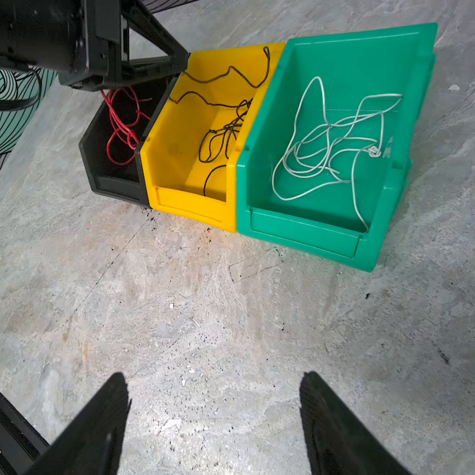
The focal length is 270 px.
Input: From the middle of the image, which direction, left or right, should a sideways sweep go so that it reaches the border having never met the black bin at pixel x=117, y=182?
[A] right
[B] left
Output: [A]
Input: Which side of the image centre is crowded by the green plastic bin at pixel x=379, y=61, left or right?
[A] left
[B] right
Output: [B]
